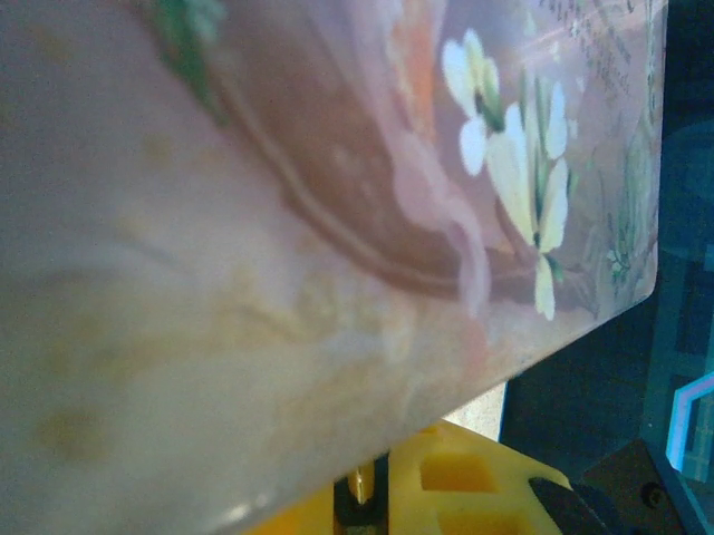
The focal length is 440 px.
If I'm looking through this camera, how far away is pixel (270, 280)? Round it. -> 0.05 m
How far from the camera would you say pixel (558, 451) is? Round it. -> 0.63 m
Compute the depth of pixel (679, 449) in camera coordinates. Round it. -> 0.55 m
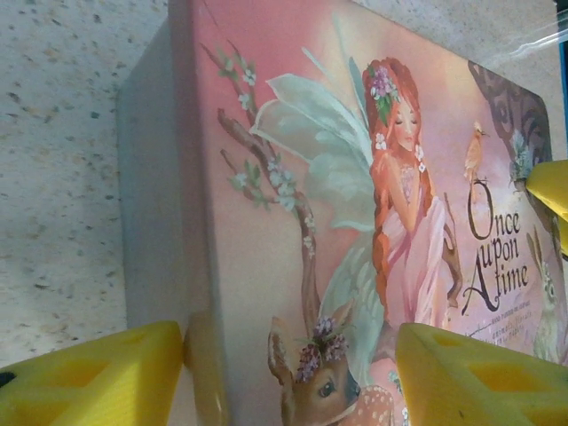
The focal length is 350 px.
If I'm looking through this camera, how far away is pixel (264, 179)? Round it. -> 0.08 m
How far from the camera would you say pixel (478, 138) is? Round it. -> 0.15 m
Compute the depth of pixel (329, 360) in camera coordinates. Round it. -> 0.09 m
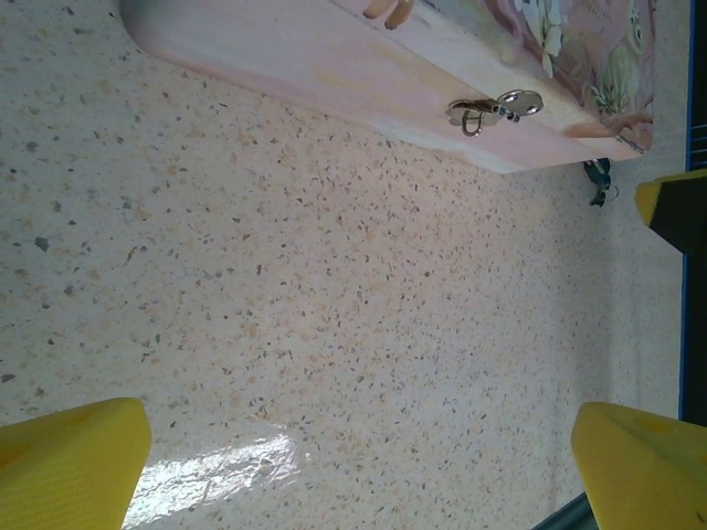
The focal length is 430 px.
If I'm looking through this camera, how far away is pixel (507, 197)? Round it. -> 0.30 m
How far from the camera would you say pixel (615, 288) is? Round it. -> 0.43 m
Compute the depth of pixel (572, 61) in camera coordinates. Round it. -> 0.17 m
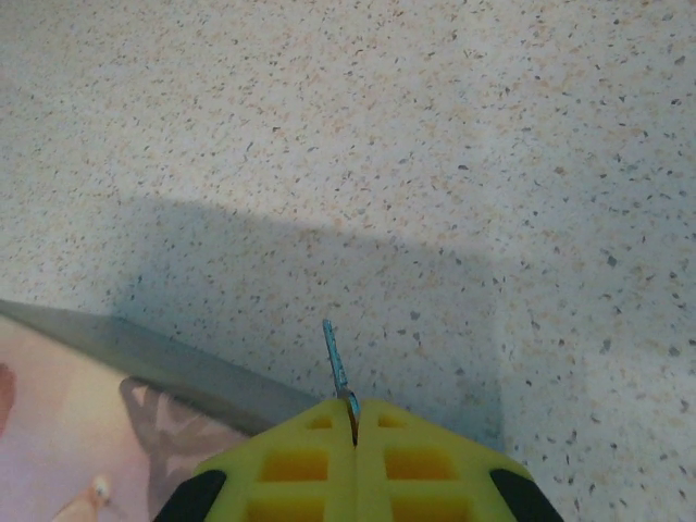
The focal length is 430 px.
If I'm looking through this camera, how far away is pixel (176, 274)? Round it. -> 0.24 m
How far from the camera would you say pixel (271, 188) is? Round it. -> 0.23 m
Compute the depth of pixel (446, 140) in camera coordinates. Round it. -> 0.20 m
